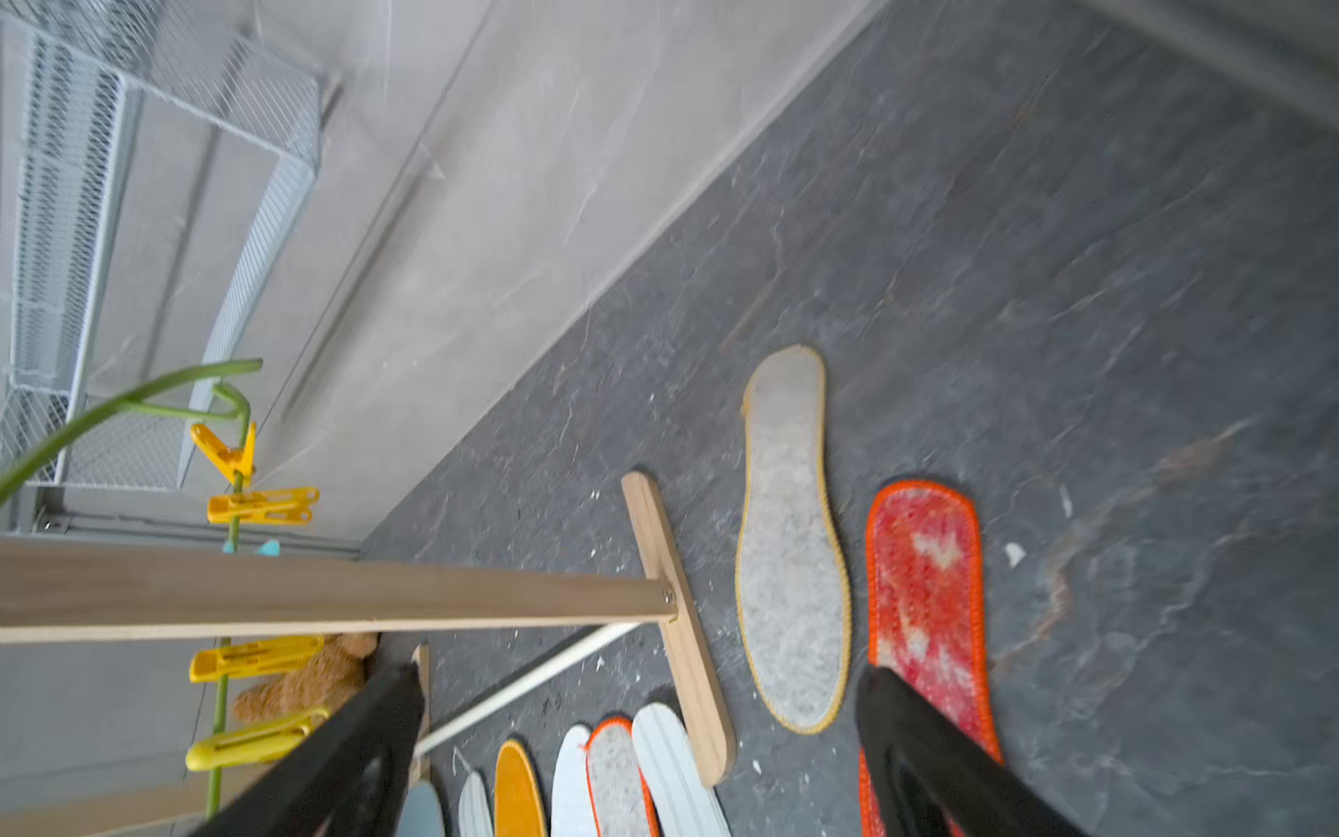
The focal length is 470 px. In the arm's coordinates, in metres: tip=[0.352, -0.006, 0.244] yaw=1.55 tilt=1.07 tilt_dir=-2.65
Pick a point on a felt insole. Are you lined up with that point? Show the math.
Felt insole: pixel (792, 591)
Spot straight below the gripper: (928, 659)
Error right in the picture: about -0.069 m
Error up in the picture: about 0.036 m
Picture right, in the arm's axes = (cos(yaw), sin(yaw)) = (cos(1.55), sin(1.55)) = (0.021, 1.000)
Picture up, in the arm's axes = (-sin(yaw), cos(yaw)) = (-1.000, 0.021)
Move = error right * picture right + error up * picture up = -0.069 * (0.021, 1.000) + 0.036 * (-1.000, 0.021) = (-0.037, -0.068) m
Goal = tip + move = (0.352, -0.006) + (-0.037, -0.068) = (0.315, -0.074) m
Length of the move = sqrt((-0.037)^2 + (-0.068)^2) = 0.077 m
Lined up (within 0.02 m)? 0.077 >= 0.02, so no
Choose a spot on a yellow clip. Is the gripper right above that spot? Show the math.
Yellow clip: pixel (281, 655)
Spot straight below the gripper: (928, 659)
Error right in the picture: about -0.268 m
Error up in the picture: about -0.001 m
Picture right, in the arm's axes = (cos(yaw), sin(yaw)) = (cos(1.55), sin(1.55)) = (0.021, 1.000)
Picture up, in the arm's axes = (-sin(yaw), cos(yaw)) = (-1.000, 0.021)
Move = error right * picture right + error up * picture up = -0.268 * (0.021, 1.000) + (-0.001) * (-1.000, 0.021) = (-0.005, -0.268) m
Goal = tip + move = (0.352, -0.006) + (-0.005, -0.268) = (0.347, -0.274) m
Length of the move = sqrt((-0.005)^2 + (-0.268)^2) = 0.268 m
Lined up (within 0.02 m)? 0.268 >= 0.02, so no
